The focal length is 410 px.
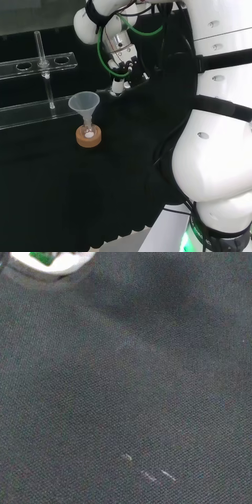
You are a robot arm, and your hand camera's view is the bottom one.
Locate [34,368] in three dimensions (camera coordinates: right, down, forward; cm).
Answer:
(-3.2, -0.3, 14.5)

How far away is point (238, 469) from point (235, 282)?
0.265ft

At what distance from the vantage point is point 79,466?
135 mm

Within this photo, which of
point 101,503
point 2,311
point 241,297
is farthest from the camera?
point 241,297

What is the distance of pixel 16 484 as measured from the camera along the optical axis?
129 millimetres

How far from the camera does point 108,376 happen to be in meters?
0.15

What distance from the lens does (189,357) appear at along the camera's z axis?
0.16 metres

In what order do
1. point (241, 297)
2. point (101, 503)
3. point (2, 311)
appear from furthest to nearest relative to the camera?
point (241, 297) → point (2, 311) → point (101, 503)

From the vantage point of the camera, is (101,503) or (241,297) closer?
(101,503)

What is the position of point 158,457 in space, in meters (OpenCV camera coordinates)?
(0.011, 0.027, 0.141)

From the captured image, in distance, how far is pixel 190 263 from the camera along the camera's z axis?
0.18 metres

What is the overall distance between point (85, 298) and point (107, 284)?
12 mm

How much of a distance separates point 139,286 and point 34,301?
0.137 ft

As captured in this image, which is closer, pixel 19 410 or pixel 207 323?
pixel 19 410

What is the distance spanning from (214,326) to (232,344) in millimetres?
10

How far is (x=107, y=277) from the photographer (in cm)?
16.6

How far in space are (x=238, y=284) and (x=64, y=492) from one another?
112mm

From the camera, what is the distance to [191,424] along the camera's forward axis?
0.484 ft

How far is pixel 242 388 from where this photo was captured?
157 mm

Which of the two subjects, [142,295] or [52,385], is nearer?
[52,385]

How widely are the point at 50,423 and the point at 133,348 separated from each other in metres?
0.04

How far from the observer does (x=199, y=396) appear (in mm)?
153

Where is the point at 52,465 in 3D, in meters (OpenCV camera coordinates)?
(-0.023, 0.028, 0.133)
